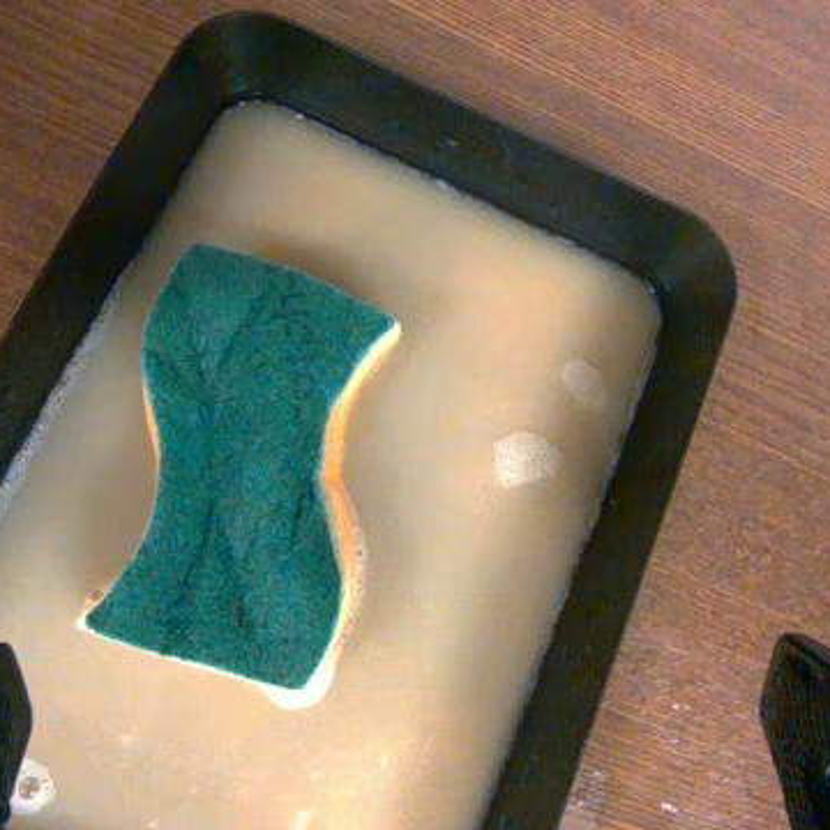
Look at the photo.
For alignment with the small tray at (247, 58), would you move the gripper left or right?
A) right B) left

B

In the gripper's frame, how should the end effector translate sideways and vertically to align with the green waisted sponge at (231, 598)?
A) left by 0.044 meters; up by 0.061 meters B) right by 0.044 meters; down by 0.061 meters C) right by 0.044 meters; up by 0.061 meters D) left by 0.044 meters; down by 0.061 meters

D

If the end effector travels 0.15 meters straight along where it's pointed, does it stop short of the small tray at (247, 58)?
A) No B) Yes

B

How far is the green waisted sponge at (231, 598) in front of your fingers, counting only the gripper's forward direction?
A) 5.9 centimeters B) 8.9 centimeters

B

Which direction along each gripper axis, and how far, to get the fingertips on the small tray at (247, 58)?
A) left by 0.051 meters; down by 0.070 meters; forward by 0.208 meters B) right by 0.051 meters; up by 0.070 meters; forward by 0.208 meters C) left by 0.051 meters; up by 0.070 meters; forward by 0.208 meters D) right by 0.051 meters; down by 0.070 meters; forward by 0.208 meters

C

